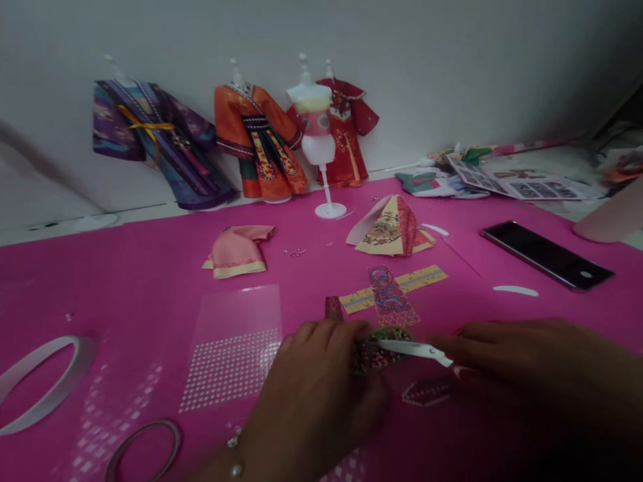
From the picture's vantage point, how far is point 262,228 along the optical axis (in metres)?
0.373

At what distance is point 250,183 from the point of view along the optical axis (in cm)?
42.5

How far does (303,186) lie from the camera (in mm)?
448

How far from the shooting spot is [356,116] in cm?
42.4

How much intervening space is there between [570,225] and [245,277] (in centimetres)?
56.5

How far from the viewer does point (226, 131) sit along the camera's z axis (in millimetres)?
344

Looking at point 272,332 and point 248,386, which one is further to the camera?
point 272,332

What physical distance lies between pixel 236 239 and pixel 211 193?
6.52 inches

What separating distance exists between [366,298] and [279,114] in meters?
0.401

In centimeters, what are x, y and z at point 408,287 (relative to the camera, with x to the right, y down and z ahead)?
(11.5, 8.1, 25.8)

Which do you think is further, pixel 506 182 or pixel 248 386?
pixel 506 182

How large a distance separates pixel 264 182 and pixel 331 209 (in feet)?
0.462

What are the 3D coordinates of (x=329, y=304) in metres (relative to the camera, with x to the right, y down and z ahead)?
(0.011, 0.105, 0.258)

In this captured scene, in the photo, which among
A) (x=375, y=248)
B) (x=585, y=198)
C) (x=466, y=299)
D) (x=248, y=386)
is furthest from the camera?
(x=585, y=198)

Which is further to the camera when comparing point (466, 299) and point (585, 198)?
point (585, 198)

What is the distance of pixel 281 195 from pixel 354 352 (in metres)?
0.378

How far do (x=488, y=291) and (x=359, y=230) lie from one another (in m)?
0.216

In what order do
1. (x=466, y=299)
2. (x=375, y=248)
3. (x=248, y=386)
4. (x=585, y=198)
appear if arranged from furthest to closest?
1. (x=585, y=198)
2. (x=375, y=248)
3. (x=466, y=299)
4. (x=248, y=386)

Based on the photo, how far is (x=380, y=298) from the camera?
0.829ft

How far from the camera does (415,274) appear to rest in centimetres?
27.3

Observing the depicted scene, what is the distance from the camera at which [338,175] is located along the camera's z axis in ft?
1.564

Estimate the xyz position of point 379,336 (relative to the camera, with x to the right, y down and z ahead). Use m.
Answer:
(0.064, 0.137, 0.217)

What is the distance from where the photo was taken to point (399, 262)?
0.296 metres
